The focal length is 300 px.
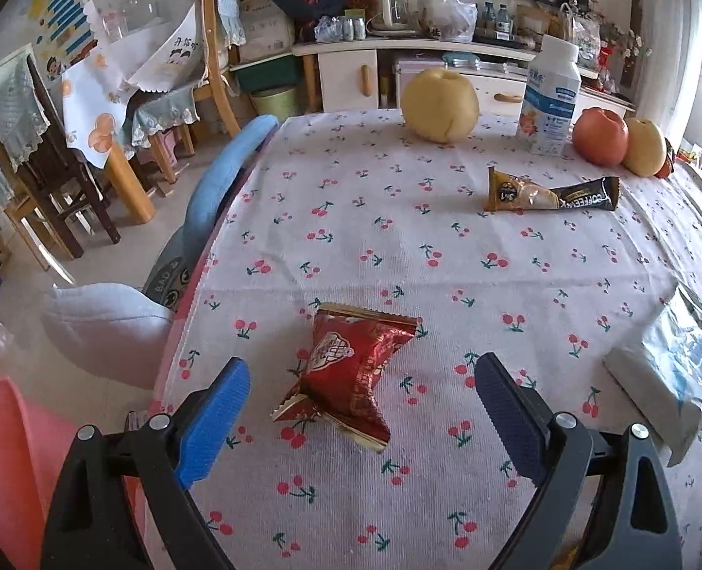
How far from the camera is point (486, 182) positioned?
0.732ft

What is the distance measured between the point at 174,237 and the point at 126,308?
1.399 ft

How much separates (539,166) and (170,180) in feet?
4.889

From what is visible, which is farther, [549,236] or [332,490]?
[549,236]

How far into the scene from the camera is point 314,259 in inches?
7.40

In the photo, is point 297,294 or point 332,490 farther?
point 297,294

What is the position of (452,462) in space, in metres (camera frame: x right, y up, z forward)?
(0.044, -0.079, 0.109)

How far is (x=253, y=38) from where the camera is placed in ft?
3.083

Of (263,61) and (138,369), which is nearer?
(138,369)

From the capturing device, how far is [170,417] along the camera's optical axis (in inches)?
2.75

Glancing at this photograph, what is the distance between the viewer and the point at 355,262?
183 mm

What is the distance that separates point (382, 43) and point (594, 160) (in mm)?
1046

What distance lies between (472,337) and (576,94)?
0.901 feet

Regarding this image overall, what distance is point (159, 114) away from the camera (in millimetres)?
894

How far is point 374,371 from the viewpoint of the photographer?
4.55 inches

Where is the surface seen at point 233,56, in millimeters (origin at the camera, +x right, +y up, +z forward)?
(-556, 1052, 997)

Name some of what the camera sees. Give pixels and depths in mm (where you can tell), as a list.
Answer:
- yellow pear [439, 106]: 230 mm
- pink bin [7, 475]
- cherry-print tablecloth [463, 261]: 175 mm
- brown coffee sachet [551, 196]: 190 mm
- red apple [600, 136]
- white bottle [551, 101]: 202 mm

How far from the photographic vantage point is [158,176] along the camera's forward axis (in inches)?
48.64
